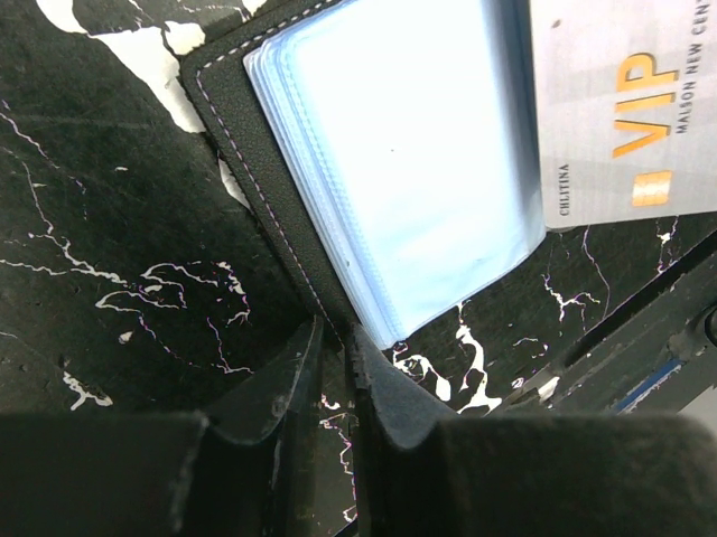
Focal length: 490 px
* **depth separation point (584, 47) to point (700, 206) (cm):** 2
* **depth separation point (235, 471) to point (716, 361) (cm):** 26
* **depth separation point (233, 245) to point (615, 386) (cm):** 14
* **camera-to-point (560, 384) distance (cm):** 24
